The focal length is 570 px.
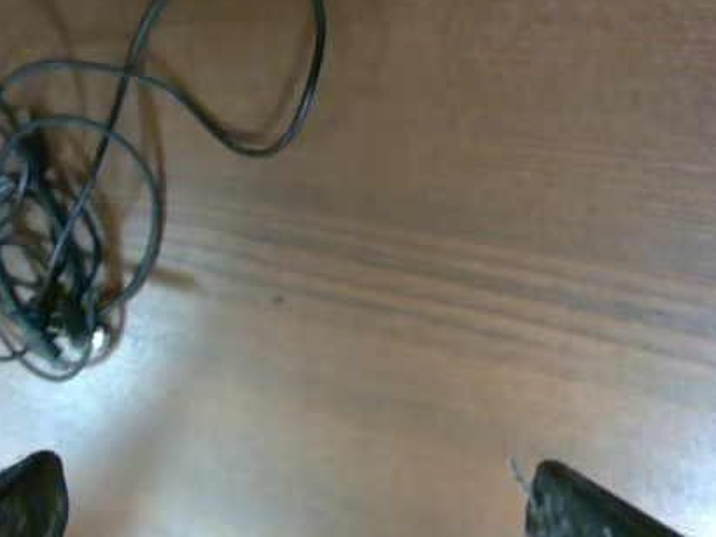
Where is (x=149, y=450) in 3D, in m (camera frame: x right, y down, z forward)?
(-0.124, 0.109, 0.326)

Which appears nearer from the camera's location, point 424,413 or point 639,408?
point 639,408

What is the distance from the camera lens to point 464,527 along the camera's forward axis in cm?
26.4

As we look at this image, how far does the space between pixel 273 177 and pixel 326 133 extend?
0.032 metres

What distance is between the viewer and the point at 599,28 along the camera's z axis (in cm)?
19.3

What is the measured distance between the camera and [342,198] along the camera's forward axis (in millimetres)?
239

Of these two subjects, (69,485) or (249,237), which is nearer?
(249,237)

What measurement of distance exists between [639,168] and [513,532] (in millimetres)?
162

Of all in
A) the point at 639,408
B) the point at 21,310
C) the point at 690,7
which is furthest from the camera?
the point at 21,310

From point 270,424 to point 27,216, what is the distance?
0.183 m

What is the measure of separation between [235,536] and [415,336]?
17.4 centimetres

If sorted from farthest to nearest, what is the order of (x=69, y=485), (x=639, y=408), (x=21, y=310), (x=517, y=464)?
(x=69, y=485), (x=21, y=310), (x=517, y=464), (x=639, y=408)

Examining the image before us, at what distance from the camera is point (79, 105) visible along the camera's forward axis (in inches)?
10.79

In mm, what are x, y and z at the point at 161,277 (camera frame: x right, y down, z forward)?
(-102, 5, 286)

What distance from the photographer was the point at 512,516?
0.253 m

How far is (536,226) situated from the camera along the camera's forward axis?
216 mm

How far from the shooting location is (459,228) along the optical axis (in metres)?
0.227

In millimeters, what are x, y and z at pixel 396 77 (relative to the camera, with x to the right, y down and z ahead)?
(14, -72, 219)

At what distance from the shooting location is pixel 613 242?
209mm

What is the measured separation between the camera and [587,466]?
23.5cm

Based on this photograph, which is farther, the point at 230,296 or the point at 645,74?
the point at 230,296

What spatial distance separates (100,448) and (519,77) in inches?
12.41

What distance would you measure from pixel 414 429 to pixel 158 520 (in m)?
0.191
